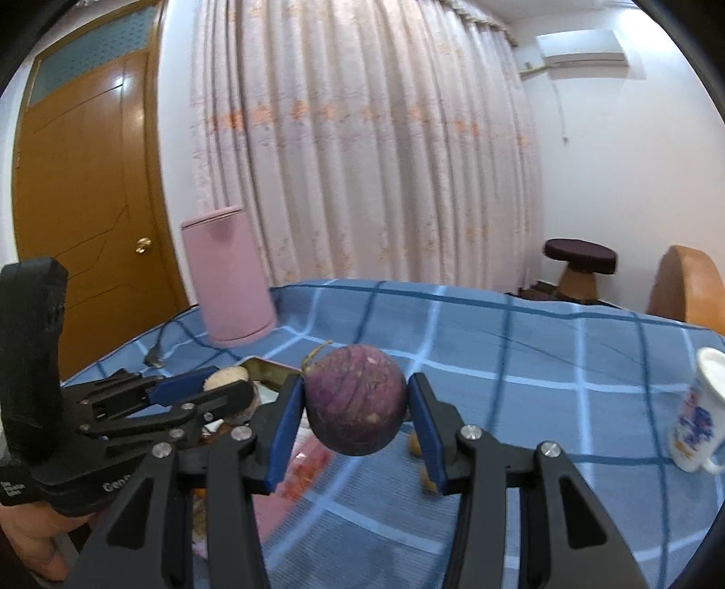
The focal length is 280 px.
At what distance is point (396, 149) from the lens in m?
1.18

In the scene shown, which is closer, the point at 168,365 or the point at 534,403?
the point at 534,403

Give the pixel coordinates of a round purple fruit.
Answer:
(355,405)

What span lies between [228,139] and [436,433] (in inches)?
44.05

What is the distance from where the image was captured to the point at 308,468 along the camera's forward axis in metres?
0.19

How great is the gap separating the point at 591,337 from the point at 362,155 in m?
1.18

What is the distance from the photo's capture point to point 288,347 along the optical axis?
418 millimetres

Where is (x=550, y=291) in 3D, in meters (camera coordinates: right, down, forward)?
(1.760, -0.174, 2.032)

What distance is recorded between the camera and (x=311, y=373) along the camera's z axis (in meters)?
0.11

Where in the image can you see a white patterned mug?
(697, 409)

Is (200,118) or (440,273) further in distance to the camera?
(440,273)

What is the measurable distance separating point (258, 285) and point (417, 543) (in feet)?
1.41

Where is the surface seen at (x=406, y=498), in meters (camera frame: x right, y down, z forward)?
(0.041, 0.145, 0.176)

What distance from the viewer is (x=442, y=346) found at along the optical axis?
0.35 meters

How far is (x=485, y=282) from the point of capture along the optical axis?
1813mm

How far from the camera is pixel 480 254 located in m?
1.68

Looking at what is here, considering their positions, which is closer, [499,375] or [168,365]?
[499,375]

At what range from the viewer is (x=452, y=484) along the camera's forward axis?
6.1cm

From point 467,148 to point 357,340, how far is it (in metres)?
1.58
